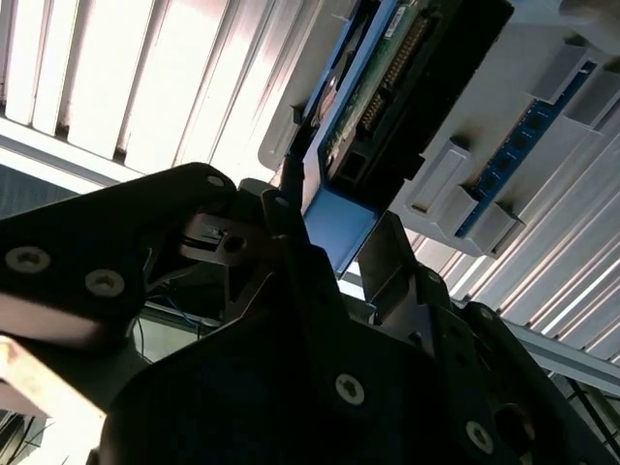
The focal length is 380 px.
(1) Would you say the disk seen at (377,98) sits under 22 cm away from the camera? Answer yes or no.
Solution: Yes
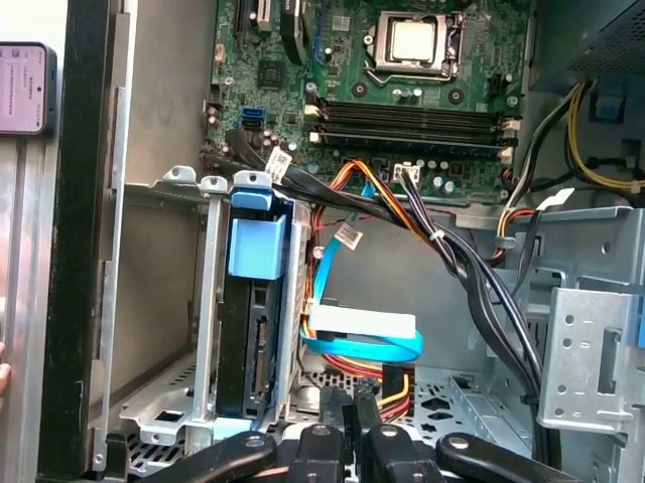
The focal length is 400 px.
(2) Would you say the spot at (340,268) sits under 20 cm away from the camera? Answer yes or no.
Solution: No
